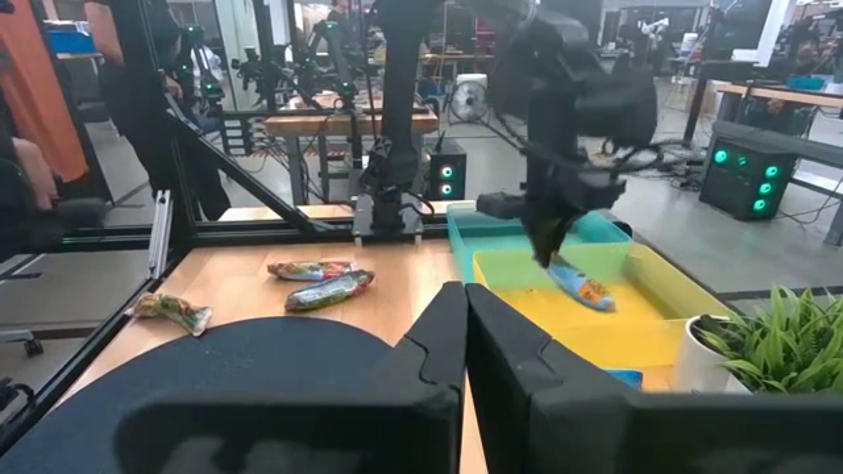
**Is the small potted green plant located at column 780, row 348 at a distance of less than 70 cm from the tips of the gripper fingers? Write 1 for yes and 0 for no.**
1

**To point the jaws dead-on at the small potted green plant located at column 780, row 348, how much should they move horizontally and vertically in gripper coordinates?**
26.3 cm right / 13.8 cm down

